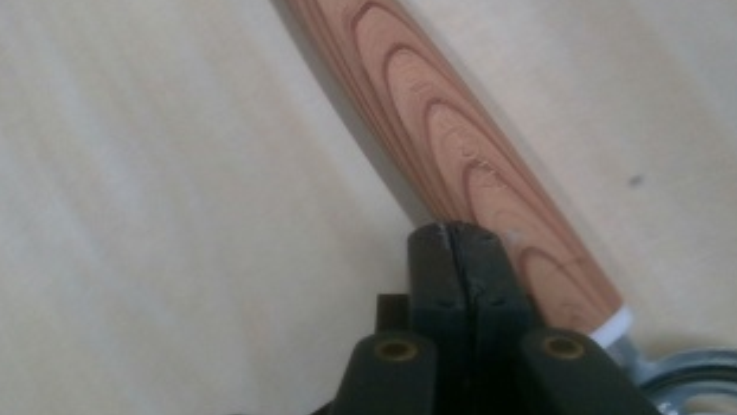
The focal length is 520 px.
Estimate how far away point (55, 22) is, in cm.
13.2
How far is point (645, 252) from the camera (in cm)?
12.0
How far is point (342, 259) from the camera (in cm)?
12.5
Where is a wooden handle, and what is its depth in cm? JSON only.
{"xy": [453, 152], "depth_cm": 9.9}
